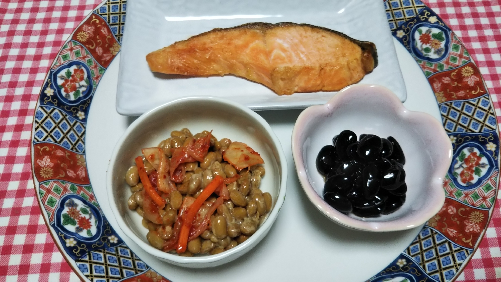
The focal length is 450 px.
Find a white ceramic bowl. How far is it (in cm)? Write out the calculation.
Pixel: (196, 123)
Edge pixels: (108, 190), (277, 139)
Apparent size = sqrt((277 - 108)**2 + (190 - 139)**2) = 177 px
Actual size ~ 11.6 cm
Distance = focal length * actual size / apparent size = 450 * 11.6 / 177 = 29.5 cm
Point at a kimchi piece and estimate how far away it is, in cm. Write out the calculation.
Pixel: (241, 156)
Edge pixels: (224, 152), (264, 161)
Apparent size = sqrt((264 - 224)**2 + (161 - 152)**2) = 41 px
Actual size ~ 2.7 cm
Distance = focal length * actual size / apparent size = 450 * 2.7 / 41 = 29.6 cm
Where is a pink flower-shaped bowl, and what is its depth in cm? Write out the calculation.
Pixel: (383, 125)
Edge pixels: (300, 114), (443, 191)
Apparent size = sqrt((443 - 300)**2 + (191 - 114)**2) = 162 px
Actual size ~ 10.8 cm
Distance = focal length * actual size / apparent size = 450 * 10.8 / 162 = 30.0 cm
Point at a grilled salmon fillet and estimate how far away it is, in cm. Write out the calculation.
Pixel: (272, 56)
Edge pixels: (148, 54), (376, 60)
Apparent size = sqrt((376 - 148)**2 + (60 - 54)**2) = 228 px
Actual size ~ 17.6 cm
Distance = focal length * actual size / apparent size = 450 * 17.6 / 228 = 34.7 cm
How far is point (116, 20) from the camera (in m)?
0.36
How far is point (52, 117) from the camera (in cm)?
31.9
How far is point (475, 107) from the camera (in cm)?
32.6
